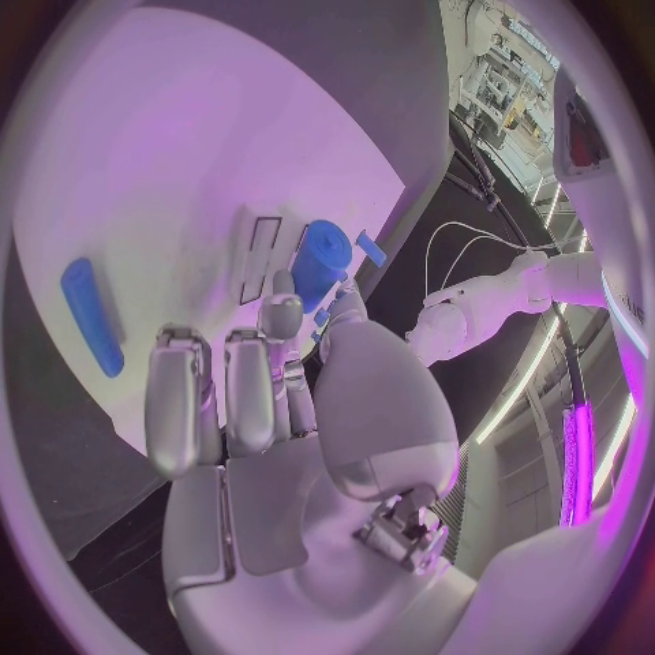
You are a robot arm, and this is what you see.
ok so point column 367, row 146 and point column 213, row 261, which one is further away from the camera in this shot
point column 367, row 146

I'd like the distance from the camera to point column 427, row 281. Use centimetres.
64.2

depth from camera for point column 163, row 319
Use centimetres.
8.6

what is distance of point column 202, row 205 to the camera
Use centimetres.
7.0

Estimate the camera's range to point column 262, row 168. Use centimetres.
8.3

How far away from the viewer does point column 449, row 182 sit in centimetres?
50.2

